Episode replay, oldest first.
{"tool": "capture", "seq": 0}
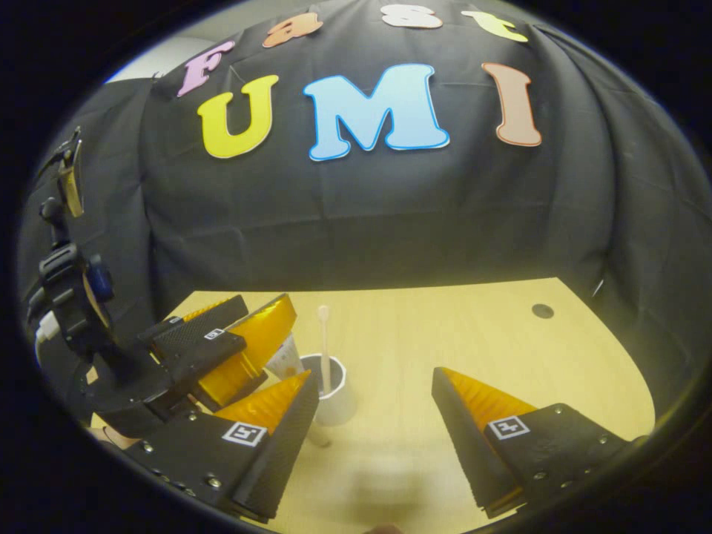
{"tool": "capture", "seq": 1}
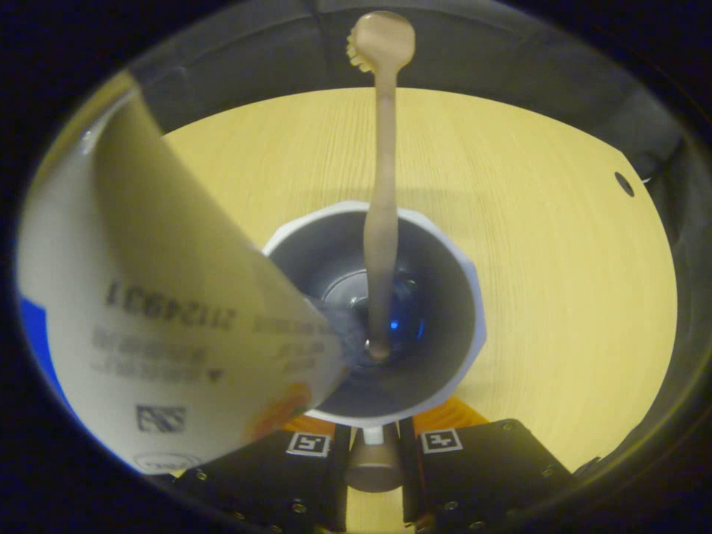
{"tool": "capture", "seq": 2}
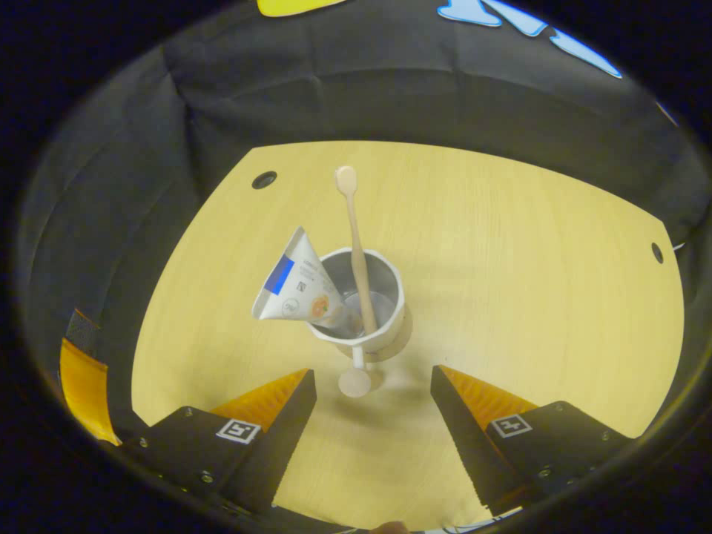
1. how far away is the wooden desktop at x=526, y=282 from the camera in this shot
~0.244 m
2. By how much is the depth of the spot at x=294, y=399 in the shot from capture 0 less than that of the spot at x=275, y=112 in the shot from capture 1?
0.155 m
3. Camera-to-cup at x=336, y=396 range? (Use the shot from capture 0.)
~0.237 m
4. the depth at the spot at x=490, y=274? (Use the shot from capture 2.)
~0.261 m
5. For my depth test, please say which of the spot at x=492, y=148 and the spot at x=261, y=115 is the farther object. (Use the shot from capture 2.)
the spot at x=261, y=115
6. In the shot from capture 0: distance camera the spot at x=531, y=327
~0.379 m
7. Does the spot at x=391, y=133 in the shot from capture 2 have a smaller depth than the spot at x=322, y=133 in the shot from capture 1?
no
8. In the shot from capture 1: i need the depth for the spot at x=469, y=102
~0.240 m
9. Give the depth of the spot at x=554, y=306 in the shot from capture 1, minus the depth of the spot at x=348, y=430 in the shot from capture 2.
-0.046 m
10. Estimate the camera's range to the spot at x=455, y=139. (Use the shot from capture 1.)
~0.215 m
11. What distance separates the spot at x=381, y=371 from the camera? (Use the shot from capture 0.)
~0.360 m
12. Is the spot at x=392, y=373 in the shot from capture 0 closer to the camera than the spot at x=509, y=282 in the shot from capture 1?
no
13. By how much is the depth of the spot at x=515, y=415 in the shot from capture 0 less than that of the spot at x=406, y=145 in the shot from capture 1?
0.149 m
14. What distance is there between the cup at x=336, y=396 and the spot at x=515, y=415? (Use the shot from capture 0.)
~0.217 m
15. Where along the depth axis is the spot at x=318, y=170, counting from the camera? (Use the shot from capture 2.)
~0.410 m
